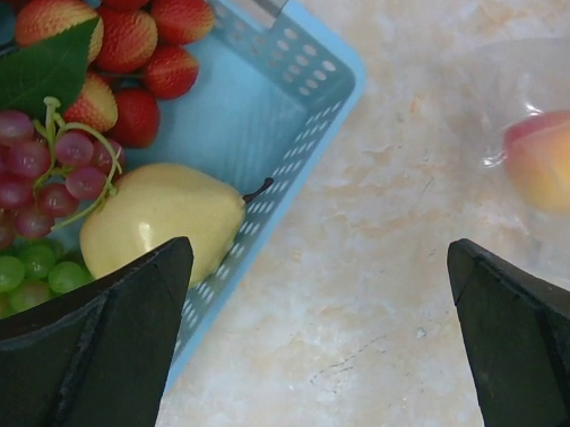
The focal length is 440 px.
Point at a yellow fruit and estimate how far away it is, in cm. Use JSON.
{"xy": [165, 201], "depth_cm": 23.0}
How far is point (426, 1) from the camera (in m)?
0.381
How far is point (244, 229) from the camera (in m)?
0.263
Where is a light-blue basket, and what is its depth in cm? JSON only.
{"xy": [281, 83], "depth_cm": 32.1}
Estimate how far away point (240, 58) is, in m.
0.320
